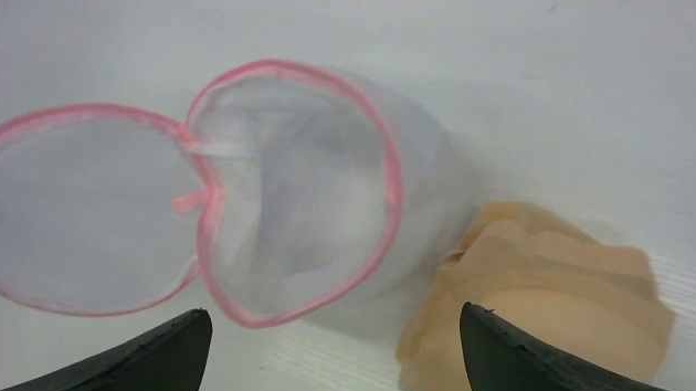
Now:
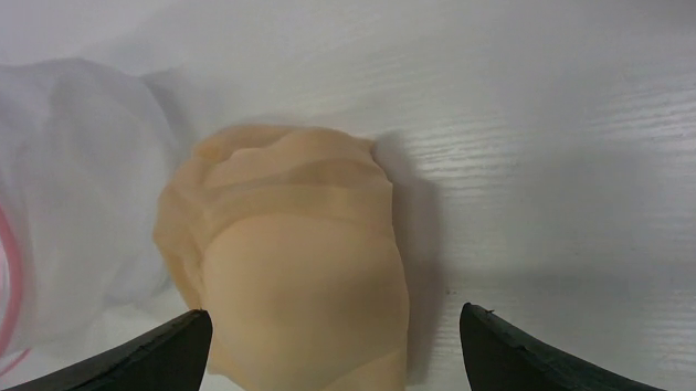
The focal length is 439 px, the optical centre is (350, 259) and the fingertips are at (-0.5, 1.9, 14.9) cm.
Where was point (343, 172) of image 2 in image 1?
[646, 290]
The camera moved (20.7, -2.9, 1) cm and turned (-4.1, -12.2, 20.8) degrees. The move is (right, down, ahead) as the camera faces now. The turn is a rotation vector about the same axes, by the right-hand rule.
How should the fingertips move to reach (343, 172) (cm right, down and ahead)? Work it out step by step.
Match in image 1: (646, 290)
Lens distortion: small
With the camera's turn undone = (646, 290) rotated by (4.1, 12.2, -20.8) degrees = (792, 114)
Parallax in x = 792 − 343 = 449 px
Pixels from centre = 792 − 350 = 442 px
Depth = (focal length × move right − pixels from centre × move ahead) ÷ parallax = (439 × 20.7 − 442 × 1) ÷ 449 = (9087.3 − 442) ÷ 449 = 8645.3 ÷ 449 = 19.3 cm
Right of the camera = (x − centre x) × depth ÷ focal length = (343 − 350) × 19.3 ÷ 439 = -0.3 cm
Down from the camera = (y − centre y) × depth ÷ focal length = (172 − 259) × 19.3 ÷ 439 = -3.8 cm
From the fingertips = (right, down, depth) − fingertips = (-0.3, -3.8, 19.3) − (-0.5, 1.9, 14.9) = (0.2, -5.7, 4.4) cm
If I closed now, would that point be between the fingertips? no
